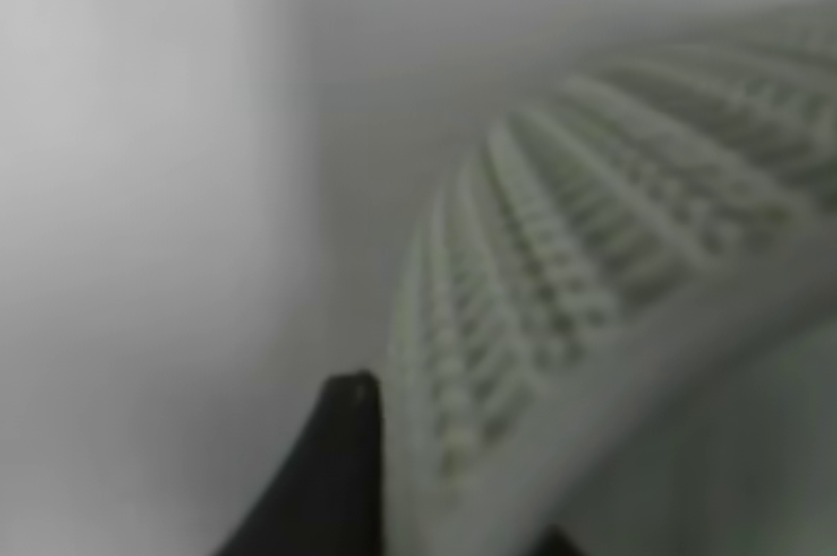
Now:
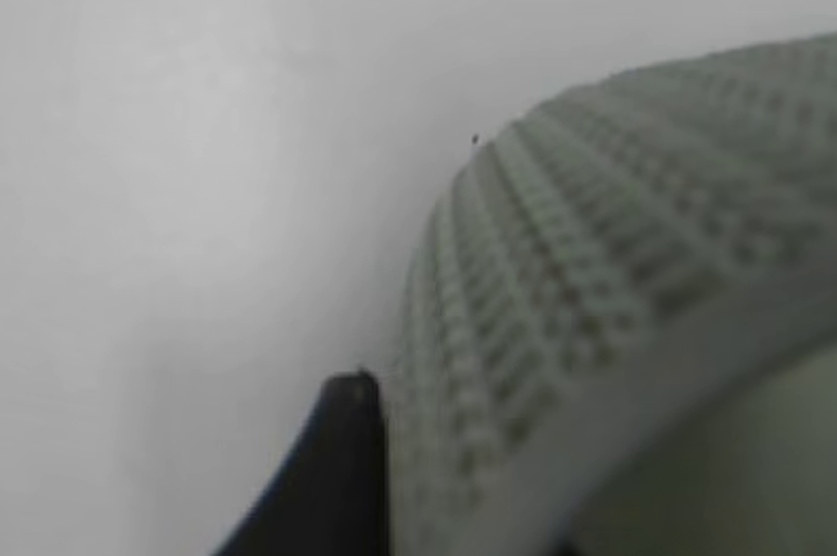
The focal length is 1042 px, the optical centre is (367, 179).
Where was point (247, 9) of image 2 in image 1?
out of view
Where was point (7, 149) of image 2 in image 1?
out of view
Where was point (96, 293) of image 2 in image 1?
out of view
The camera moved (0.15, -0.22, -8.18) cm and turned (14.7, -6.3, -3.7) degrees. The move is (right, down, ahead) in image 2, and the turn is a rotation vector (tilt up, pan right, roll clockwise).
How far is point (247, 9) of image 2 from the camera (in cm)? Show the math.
In image 1: out of view, so can't triangulate
Depth by eye ≈ 24.3 cm
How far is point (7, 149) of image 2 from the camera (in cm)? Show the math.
In image 1: out of view, so can't triangulate
Depth by eye ≈ 24.2 cm
